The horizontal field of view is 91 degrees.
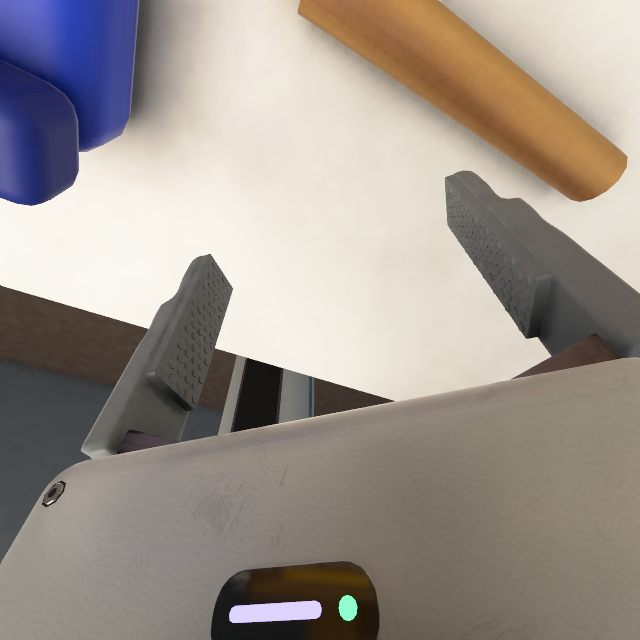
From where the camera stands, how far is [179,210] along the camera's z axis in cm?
20.7

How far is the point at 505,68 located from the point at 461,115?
0.073 feet

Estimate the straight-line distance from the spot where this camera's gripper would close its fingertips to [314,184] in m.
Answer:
0.073

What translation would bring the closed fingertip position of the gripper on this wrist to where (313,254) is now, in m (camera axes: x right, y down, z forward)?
(-0.007, -0.012, 0.089)

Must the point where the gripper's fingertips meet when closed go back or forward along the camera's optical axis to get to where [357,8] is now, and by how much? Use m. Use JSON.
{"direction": "back", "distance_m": 0.019}

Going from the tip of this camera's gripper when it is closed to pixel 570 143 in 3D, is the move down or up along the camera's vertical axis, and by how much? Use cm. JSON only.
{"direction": "up", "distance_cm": 5.1}

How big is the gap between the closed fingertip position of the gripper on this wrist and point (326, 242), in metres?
0.084

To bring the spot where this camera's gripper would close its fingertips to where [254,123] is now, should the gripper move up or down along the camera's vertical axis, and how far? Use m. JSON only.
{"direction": "up", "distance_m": 0.073}

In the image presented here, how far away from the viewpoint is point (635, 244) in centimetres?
22.8

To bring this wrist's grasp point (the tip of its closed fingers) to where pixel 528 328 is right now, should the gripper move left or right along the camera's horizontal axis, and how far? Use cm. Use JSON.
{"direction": "right", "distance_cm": 5.3}

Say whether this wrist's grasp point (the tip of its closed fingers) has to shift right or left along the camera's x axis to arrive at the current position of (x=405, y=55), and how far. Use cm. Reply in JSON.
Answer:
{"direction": "right", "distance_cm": 3.4}

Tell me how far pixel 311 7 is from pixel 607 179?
17.0 cm

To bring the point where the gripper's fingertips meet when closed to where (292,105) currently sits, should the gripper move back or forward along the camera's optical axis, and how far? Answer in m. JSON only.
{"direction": "forward", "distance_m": 0.026}

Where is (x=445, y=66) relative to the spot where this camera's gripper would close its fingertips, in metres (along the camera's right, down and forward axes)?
(0.051, -0.073, -0.007)

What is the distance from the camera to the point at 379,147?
0.183 metres

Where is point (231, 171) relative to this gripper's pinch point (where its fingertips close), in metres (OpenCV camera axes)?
(-0.056, -0.054, 0.049)

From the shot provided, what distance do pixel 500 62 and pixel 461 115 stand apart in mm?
23

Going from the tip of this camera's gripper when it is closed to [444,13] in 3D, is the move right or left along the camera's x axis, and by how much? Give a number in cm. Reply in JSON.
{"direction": "right", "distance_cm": 4.8}

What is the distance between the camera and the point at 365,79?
0.161 m

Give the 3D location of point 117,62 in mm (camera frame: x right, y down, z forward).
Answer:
(-84, -107, 130)
